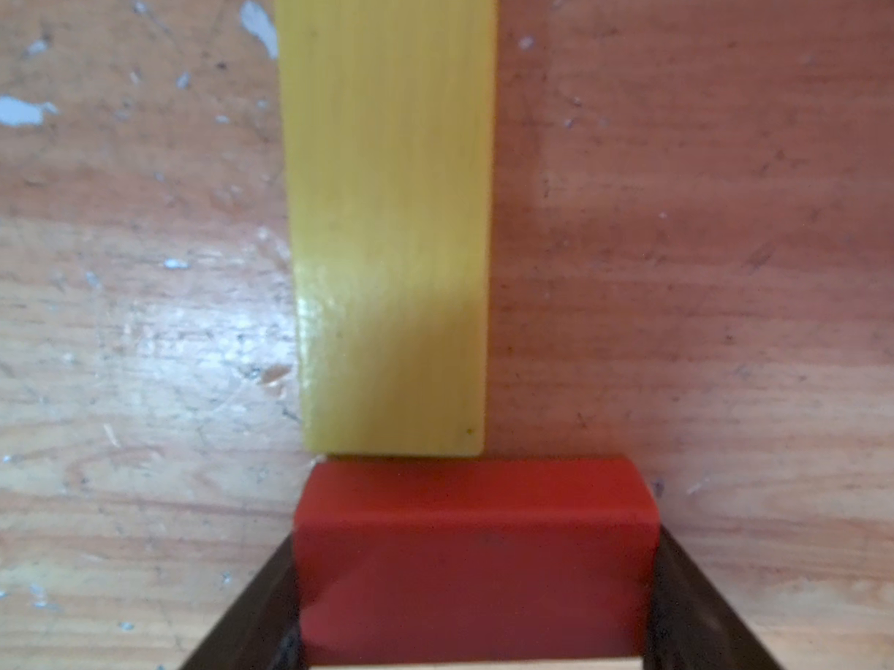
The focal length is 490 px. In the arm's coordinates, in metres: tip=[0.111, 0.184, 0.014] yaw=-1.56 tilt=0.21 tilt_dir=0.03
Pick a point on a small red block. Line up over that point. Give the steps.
Small red block: at (474, 526)
Spot straight below the gripper: (481, 553)
Offset right in the image: about -0.002 m
Offset up in the image: about 0.018 m
Image right, in the arm's axes = (cos(yaw), sin(yaw)) = (cos(-1.56), sin(-1.56)) = (0.011, -1.000)
Image up, in the arm's axes = (-sin(yaw), cos(yaw)) = (1.000, 0.011)
Move = offset right * image right + offset up * image up = -0.002 * (0.011, -1.000) + 0.018 * (1.000, 0.011) = (0.018, 0.002) m
Target = tip + move = (0.111, 0.184) + (0.018, 0.002) = (0.129, 0.186) m
Length of the move = sqrt(0.018^2 + 0.002^2) = 0.018 m
Lined up before moving (within 0.02 m)? 0.018 < 0.02, so yes
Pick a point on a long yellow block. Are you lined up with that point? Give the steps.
Long yellow block: at (389, 147)
Spot straight below the gripper: (481, 553)
Offset right in the image: about -0.013 m
Offset up in the image: about 0.071 m
Image right, in the arm's axes = (cos(yaw), sin(yaw)) = (cos(-1.56), sin(-1.56)) = (0.011, -1.000)
Image up, in the arm's axes = (-sin(yaw), cos(yaw)) = (1.000, 0.011)
Move = offset right * image right + offset up * image up = -0.013 * (0.011, -1.000) + 0.071 * (1.000, 0.011) = (0.071, 0.014) m
Target = tip + move = (0.111, 0.184) + (0.071, 0.014) = (0.182, 0.198) m
Length of the move = sqrt(0.071^2 + 0.014^2) = 0.072 m
Lined up (within 0.02 m)? 0.072 >= 0.02, so no
